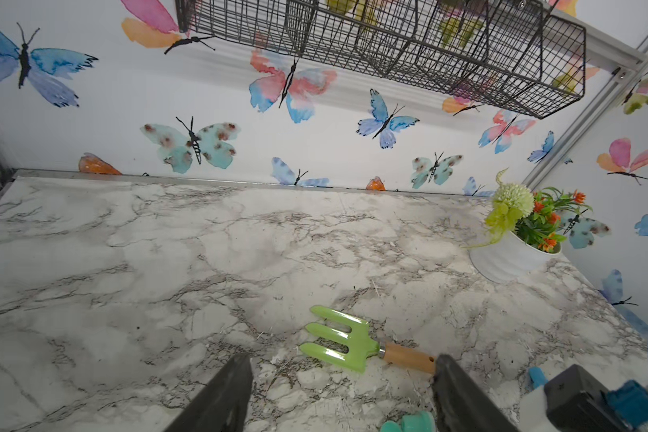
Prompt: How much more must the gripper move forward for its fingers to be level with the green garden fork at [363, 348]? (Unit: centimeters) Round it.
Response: Still 19 centimeters.

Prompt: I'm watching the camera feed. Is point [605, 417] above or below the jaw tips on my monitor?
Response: Point [605, 417] appears below the jaw tips in the picture.

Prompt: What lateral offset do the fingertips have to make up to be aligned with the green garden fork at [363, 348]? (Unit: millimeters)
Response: Roughly 33 millimeters right.

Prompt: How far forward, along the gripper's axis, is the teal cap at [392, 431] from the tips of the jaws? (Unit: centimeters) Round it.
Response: 11 centimeters in the pointing direction.

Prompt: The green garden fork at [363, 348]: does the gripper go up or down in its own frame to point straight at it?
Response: Go down.

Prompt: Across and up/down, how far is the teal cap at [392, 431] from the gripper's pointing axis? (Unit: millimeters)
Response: The gripper should go 61 millimeters right and 261 millimeters down.

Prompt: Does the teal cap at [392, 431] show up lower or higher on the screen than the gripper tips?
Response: In the 2D image, the teal cap at [392, 431] appears lower than the gripper tips.

